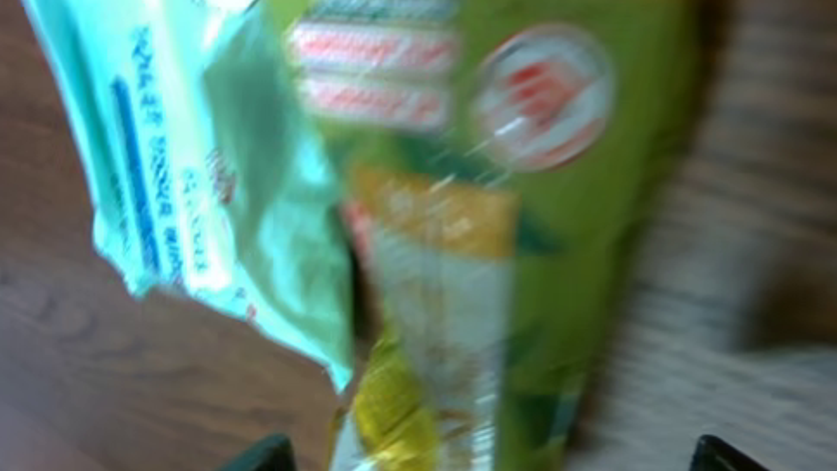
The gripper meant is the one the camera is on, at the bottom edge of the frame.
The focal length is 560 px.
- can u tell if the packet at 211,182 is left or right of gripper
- Should be left.
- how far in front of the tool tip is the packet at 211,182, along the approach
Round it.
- Roughly 4 cm ahead of the tips.
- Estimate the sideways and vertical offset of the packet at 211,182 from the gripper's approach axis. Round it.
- Go 6 cm to the left and 4 cm up.
